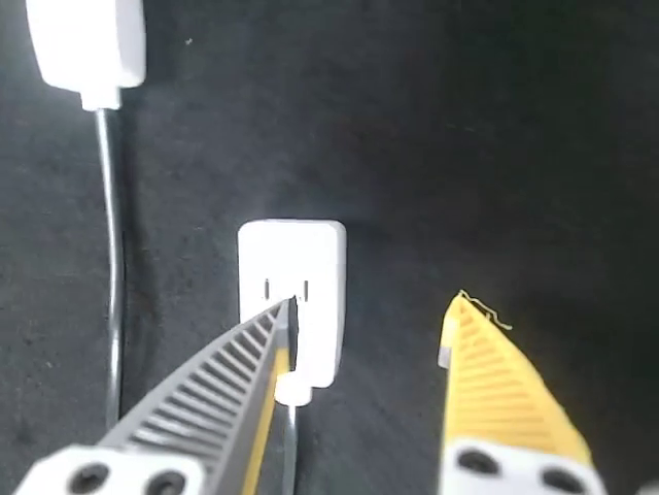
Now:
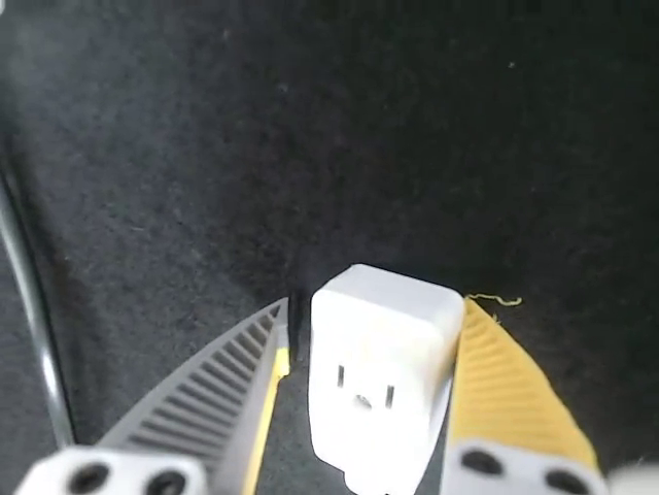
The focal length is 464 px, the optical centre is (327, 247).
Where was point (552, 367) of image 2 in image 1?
hidden
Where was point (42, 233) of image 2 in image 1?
[133, 229]
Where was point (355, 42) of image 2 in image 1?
[356, 108]
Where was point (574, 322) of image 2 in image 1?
[524, 327]
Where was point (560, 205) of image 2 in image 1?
[505, 227]
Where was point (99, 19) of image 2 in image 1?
[197, 89]
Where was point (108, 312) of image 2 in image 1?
[166, 293]
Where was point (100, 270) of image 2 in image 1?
[167, 259]
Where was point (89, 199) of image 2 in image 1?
[169, 206]
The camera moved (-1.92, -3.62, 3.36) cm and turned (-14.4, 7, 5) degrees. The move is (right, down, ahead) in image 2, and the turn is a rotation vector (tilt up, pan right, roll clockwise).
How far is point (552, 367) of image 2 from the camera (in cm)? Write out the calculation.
In image 1: hidden, so can't triangulate
Estimated depth ≈ 12.3 cm
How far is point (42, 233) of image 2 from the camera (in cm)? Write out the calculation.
In image 1: (133, 229)
Lens distortion: small
With the camera's turn undone = (133, 229) rotated by (14.4, -7, -5) degrees = (46, 125)
Shift in y = 125 - 233 = -108 px
Pixels from centre = 125 - 247 = -122 px
Depth = (focal length × move down - pixels from centre × move ahead) / shift = (464 × (-3.62) - (-122) × 3.36) / (-108) = (-1679.68 - (-409.92)) / (-108) = -1269.76 / (-108) = 11.8 cm
